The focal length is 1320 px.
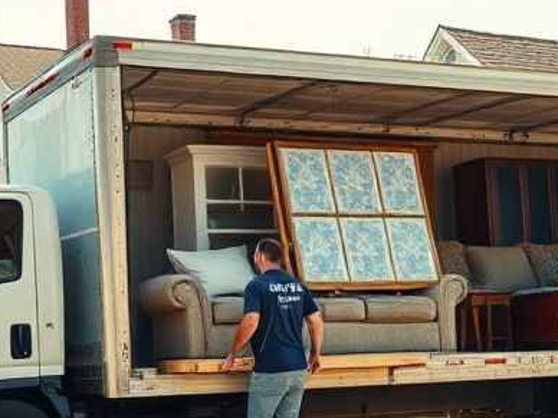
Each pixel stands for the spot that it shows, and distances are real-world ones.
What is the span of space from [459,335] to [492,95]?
99.3 inches

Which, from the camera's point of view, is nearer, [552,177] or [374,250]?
[374,250]

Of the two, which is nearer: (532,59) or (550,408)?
(550,408)

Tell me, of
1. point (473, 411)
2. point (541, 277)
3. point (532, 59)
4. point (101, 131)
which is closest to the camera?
point (101, 131)

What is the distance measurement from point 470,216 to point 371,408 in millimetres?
4003

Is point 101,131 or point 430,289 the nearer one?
point 101,131

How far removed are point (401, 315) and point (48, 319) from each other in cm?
308

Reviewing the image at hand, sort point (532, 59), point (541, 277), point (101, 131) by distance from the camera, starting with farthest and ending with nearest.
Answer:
1. point (532, 59)
2. point (541, 277)
3. point (101, 131)

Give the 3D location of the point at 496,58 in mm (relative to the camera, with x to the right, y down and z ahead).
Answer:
(4569, -3168, 27711)

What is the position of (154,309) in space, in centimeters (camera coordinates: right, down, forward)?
(-101, 82, 1084)

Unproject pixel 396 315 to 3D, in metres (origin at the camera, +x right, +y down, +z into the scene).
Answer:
(1.00, 0.91, 11.28)

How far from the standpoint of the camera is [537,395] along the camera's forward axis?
40.3 feet

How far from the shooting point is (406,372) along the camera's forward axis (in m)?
10.9

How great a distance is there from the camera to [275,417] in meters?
10.1

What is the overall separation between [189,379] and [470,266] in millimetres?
5066

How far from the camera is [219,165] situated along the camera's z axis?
41.5 feet

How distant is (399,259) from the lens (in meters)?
12.1

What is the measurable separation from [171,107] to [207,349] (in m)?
3.11

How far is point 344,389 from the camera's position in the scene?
36.2ft

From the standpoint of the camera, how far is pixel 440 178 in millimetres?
14647

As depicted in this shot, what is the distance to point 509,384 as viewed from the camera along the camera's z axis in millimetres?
12034

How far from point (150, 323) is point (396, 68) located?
9.84ft

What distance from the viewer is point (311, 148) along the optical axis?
1245 centimetres
